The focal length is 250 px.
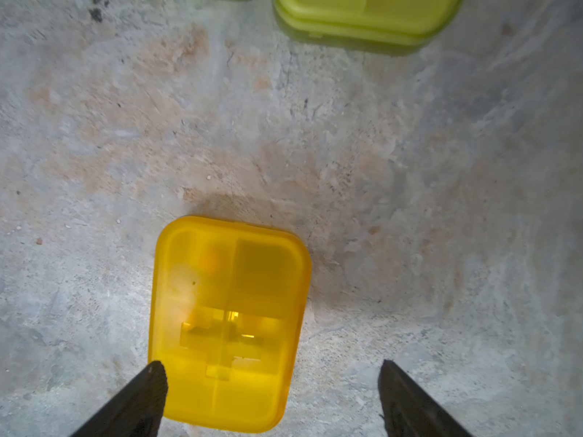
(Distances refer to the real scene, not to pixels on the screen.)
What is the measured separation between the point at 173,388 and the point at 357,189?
0.419ft

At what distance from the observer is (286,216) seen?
0.13 m

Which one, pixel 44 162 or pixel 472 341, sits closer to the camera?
pixel 44 162

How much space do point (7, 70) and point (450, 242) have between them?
23.4 centimetres

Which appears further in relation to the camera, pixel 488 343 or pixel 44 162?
pixel 488 343

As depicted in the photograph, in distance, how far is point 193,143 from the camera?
0.12 metres

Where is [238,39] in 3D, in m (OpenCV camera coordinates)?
(-0.025, -0.076, 0.115)

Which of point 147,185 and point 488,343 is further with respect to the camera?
point 488,343

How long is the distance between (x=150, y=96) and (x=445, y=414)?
0.16m

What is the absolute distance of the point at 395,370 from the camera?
8.6cm

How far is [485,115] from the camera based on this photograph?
126 millimetres

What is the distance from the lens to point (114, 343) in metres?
0.13

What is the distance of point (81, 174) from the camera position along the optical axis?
11.8cm

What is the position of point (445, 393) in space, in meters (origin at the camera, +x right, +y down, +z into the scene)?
(0.087, 0.093, 0.144)

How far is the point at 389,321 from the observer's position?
137 millimetres

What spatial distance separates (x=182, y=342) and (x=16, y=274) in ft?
0.36

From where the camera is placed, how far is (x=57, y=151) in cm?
11.6

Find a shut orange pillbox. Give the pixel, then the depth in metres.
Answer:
(232, 321), 0.109 metres
